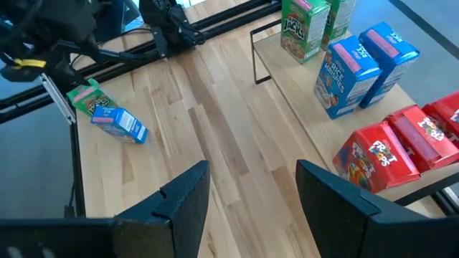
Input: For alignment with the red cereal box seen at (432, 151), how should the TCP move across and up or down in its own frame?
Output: 206 mm to the right, 55 mm down
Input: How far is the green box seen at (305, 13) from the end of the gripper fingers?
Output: ~360 mm
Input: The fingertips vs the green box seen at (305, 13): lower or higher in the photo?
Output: lower
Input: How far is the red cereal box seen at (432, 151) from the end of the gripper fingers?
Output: ~251 mm
